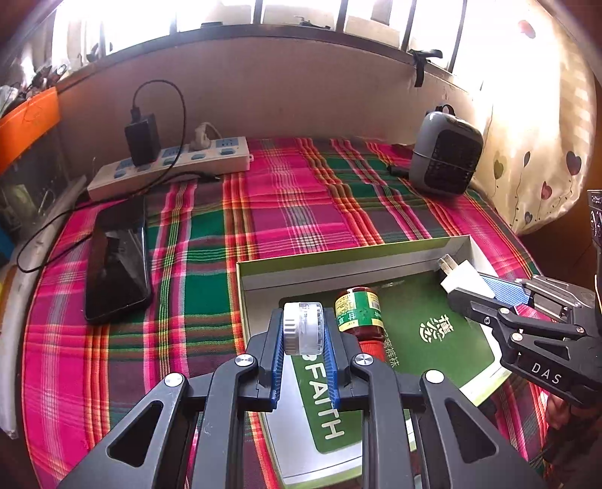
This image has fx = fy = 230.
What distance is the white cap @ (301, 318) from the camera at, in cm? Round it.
Roughly 11 centimetres
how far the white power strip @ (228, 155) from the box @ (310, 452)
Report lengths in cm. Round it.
Roughly 32 centimetres
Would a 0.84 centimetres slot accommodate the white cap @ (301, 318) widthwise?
No
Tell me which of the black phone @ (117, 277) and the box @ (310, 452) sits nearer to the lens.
The box
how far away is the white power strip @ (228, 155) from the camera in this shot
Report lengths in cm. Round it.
Roughly 28 centimetres
